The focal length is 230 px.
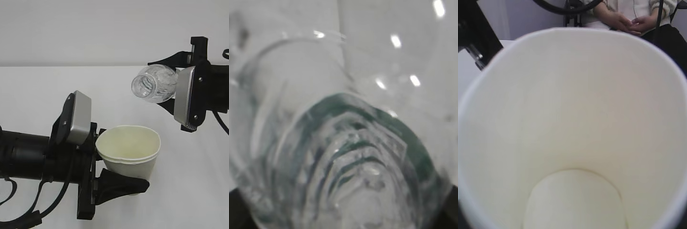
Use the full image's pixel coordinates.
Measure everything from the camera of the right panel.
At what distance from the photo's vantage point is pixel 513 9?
116.8 cm

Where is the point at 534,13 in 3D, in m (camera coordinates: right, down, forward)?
(-0.208, -0.549, 1.258)

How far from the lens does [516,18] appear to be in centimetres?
121.1

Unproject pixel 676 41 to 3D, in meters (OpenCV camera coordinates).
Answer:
(0.564, -0.396, 1.279)

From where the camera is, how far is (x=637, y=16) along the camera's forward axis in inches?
50.58

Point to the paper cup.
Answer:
(575,119)

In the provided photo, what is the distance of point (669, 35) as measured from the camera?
1.32m

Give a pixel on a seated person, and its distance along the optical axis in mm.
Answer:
(628, 14), 1271 mm

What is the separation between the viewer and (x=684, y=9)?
130.1cm

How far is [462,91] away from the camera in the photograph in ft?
1.50

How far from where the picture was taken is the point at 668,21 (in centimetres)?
134.3

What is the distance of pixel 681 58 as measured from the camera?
46.40 inches
